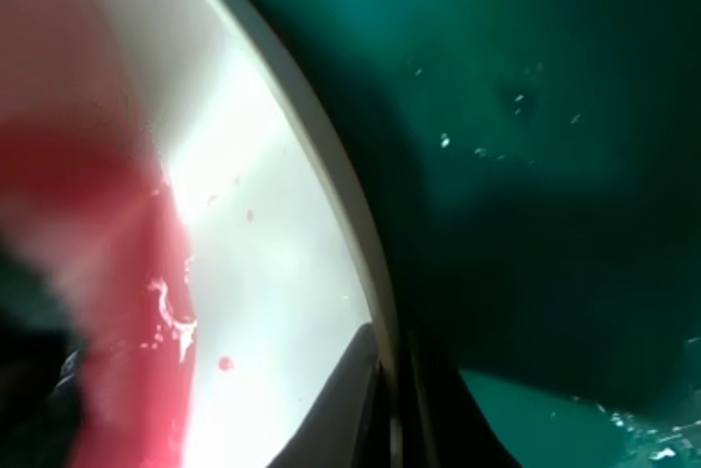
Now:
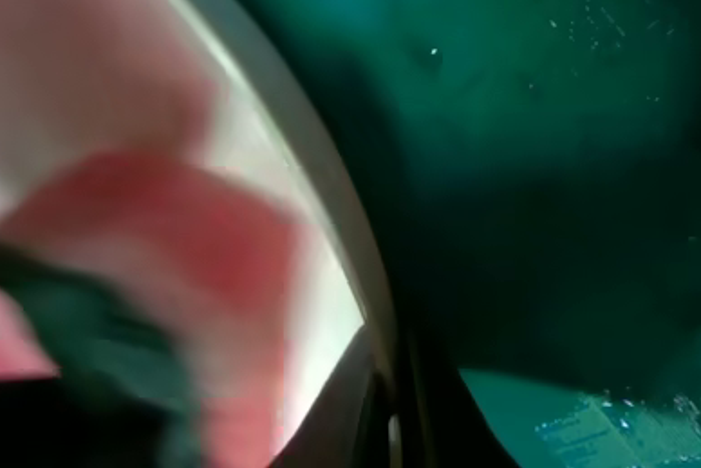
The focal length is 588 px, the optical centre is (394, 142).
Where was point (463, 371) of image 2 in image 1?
on the gripper
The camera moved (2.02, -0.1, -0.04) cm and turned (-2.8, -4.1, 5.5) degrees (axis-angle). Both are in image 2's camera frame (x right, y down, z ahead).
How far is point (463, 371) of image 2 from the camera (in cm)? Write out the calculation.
Match in image 1: it moves with the camera, so can't triangulate
Depth ≈ 9.9 cm
